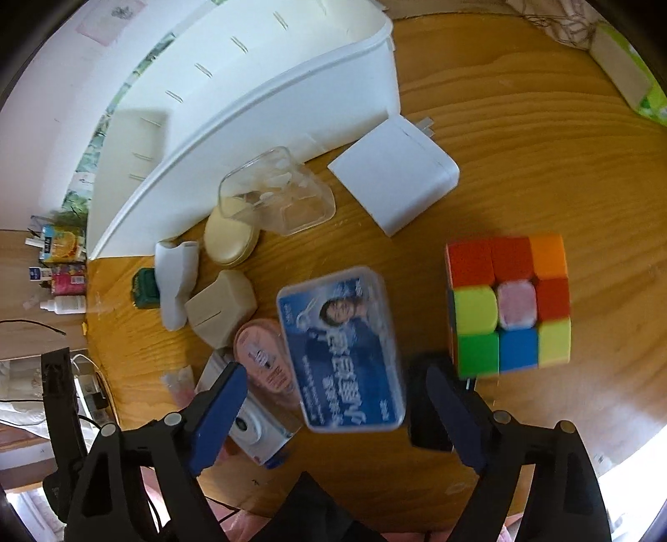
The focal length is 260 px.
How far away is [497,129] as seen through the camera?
4.91 inches

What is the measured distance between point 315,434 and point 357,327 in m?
0.105

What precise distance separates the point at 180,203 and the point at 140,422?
1.193ft

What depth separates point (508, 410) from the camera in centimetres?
12.8

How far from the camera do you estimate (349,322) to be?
0.128 meters

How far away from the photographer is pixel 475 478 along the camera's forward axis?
0.434 feet

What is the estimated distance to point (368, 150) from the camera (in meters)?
0.126

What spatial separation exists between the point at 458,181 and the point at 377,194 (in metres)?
0.060

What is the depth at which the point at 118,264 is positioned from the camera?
0.946 ft

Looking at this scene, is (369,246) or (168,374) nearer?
(369,246)

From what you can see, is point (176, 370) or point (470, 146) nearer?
point (470, 146)

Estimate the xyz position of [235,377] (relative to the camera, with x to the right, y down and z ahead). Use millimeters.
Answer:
(-44, 36, 100)

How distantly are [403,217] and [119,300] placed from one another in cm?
40.1

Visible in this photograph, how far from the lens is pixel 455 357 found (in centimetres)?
9.8

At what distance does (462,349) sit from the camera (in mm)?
91

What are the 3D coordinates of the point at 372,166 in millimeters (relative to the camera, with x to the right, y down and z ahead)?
(19, -69, 126)

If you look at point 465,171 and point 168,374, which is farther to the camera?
point 168,374

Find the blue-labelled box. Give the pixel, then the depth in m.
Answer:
[342,345], 0.129 m
